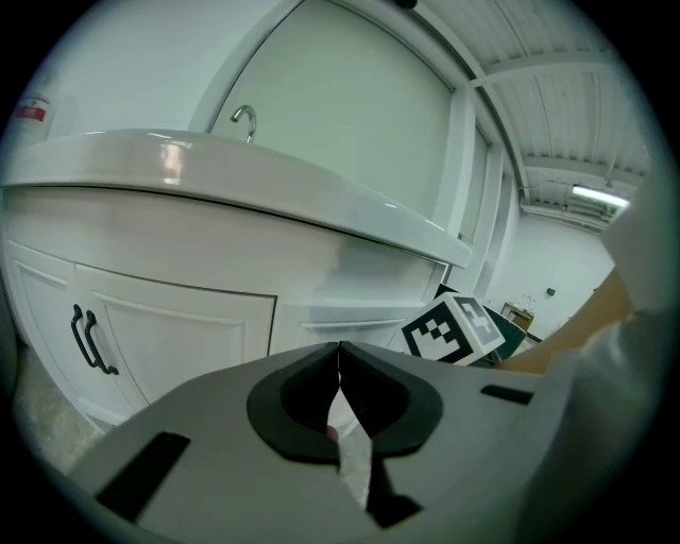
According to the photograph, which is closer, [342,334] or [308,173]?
[308,173]

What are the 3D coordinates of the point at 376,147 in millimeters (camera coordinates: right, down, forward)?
(210, -676, 738)

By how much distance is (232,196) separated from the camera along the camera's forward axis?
0.101m

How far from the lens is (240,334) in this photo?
170mm

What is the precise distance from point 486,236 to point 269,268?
2.191m

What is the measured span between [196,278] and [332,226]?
0.493 feet

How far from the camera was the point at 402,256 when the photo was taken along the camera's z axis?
0.792ft

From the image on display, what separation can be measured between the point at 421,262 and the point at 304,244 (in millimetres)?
210

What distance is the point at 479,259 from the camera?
1483 mm

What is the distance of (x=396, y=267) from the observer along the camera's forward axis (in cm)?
24.3

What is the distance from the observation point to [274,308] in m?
0.178

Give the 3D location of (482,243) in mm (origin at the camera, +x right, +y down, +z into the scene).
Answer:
(1648, -304, 1450)

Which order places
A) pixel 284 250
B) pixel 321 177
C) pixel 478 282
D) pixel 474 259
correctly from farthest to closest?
pixel 478 282 > pixel 474 259 > pixel 284 250 > pixel 321 177

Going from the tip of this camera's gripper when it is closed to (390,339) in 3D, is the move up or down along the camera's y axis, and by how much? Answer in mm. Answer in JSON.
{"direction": "down", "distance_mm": 86}

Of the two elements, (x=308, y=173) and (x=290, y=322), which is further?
(x=290, y=322)

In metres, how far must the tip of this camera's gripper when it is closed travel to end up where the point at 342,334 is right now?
0.131

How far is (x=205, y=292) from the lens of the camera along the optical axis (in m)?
0.140

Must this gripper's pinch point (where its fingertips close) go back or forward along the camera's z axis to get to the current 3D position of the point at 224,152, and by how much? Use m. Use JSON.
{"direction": "back", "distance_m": 0.024}

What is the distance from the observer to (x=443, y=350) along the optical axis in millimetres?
113

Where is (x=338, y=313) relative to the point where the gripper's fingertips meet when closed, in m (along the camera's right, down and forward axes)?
(-0.008, 0.006, 0.102)

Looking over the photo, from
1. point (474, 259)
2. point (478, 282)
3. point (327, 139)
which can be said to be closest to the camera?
point (327, 139)

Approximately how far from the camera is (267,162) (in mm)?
101

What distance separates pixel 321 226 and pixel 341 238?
0.095 feet

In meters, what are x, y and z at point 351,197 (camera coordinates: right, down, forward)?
(0.012, -0.067, 0.138)

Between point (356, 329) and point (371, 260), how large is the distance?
11.1 centimetres

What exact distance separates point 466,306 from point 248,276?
0.221 metres

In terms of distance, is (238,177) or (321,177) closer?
(238,177)
